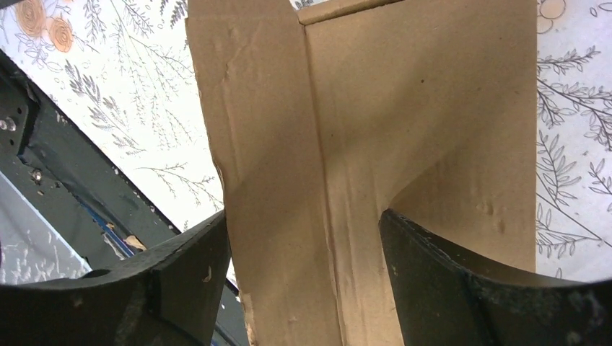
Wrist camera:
**Measure how far the paper box at pixel 404,108 is from the gripper's fingertips. [centimetres]**
6.5 centimetres

